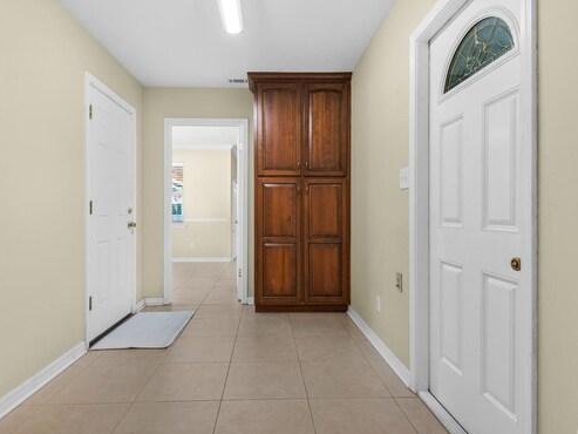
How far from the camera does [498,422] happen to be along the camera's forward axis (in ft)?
4.97

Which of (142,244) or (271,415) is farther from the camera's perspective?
(142,244)

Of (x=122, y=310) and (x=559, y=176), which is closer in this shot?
(x=559, y=176)

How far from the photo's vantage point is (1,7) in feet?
6.14

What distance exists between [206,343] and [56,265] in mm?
1252

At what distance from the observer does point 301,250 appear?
3.79m

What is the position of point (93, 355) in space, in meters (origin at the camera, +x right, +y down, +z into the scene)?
(-1.47, 1.04, 2.67)

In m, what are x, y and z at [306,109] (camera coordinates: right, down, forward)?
(0.18, -1.12, 3.78)

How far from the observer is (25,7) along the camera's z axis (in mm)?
2065

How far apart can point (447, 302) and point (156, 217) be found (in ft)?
10.7

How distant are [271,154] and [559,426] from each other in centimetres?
310

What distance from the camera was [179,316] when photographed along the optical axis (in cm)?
366

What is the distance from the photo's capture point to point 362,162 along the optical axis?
10.9 feet

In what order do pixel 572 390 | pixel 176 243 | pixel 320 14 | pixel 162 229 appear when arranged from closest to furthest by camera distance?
pixel 572 390, pixel 320 14, pixel 162 229, pixel 176 243

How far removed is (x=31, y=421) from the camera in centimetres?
182

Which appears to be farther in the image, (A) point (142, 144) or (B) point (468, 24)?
(A) point (142, 144)

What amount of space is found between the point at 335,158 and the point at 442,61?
1853 mm

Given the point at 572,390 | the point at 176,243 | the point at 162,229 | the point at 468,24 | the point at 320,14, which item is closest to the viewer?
the point at 572,390

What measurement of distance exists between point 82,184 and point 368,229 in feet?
7.70

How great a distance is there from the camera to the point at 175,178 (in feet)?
25.8

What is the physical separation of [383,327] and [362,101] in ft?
6.50

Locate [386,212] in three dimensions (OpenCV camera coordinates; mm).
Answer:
(718, -32, 2706)

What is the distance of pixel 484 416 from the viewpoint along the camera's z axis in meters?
1.61
